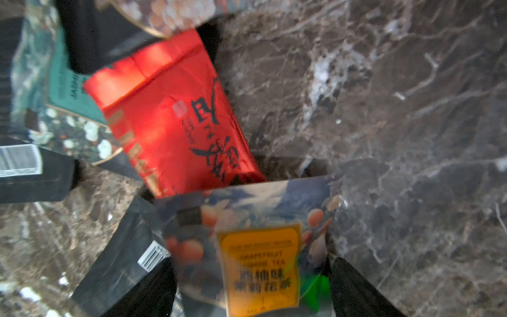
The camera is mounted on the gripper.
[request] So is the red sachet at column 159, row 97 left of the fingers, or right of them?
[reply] left
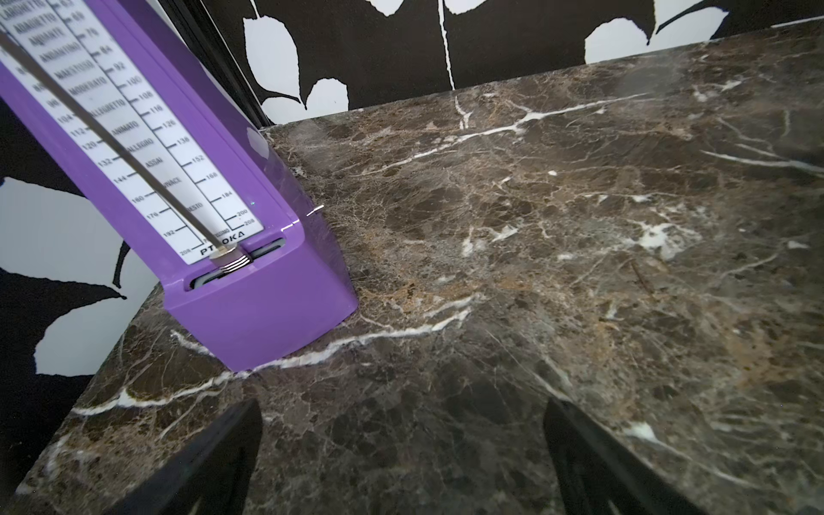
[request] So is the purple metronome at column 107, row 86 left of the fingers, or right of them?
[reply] left
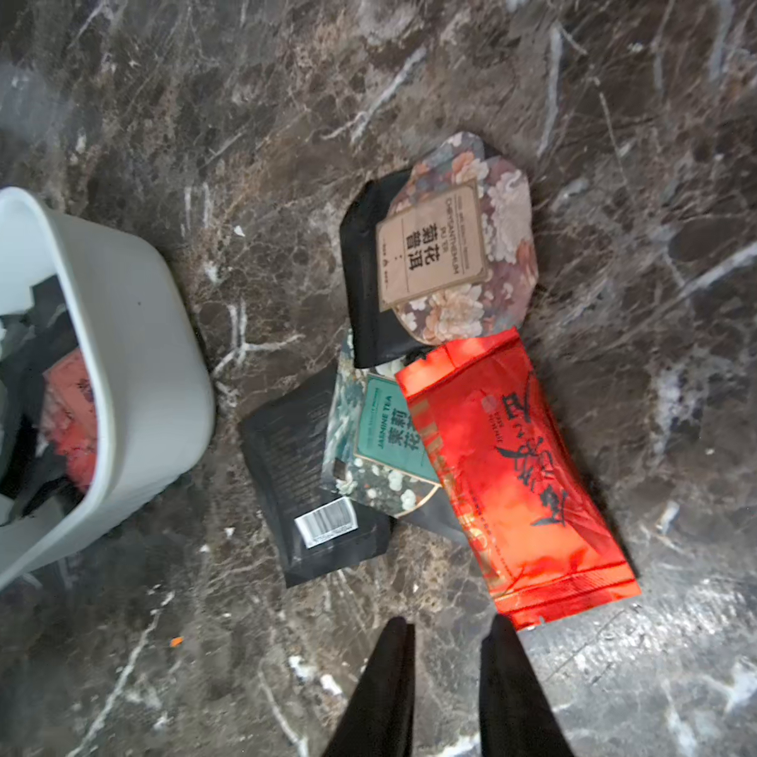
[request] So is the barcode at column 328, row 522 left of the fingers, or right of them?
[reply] left
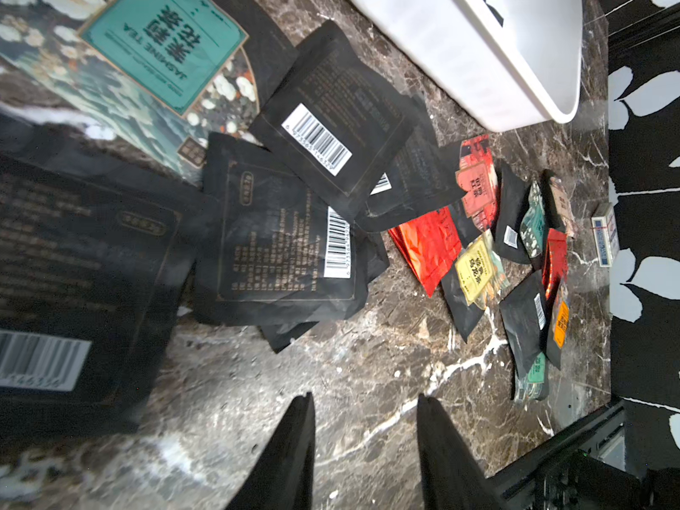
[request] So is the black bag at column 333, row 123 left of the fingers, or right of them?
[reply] left
